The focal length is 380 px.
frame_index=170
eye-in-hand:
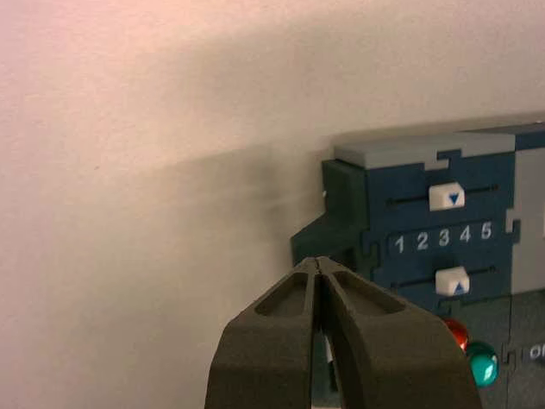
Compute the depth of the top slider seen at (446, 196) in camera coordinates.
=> 0.211 meters.
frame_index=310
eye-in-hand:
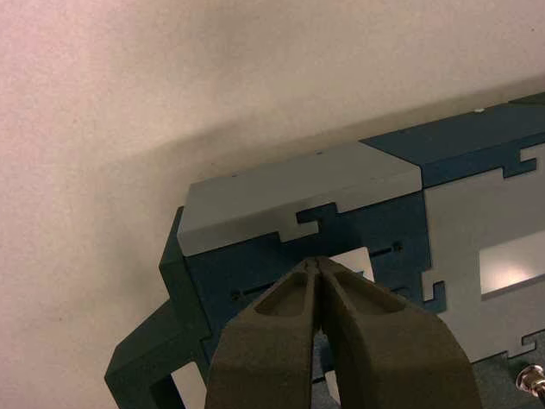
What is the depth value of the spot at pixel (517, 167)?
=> 0.153 meters.
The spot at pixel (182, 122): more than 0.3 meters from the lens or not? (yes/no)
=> No.
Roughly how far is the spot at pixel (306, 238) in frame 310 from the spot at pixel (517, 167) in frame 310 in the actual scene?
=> 0.096 meters.
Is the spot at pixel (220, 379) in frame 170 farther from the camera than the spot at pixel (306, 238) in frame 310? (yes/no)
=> No.
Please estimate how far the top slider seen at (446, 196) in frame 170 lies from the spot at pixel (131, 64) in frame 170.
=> 0.233 meters.
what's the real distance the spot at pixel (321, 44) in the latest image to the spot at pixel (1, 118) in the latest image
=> 0.174 meters.
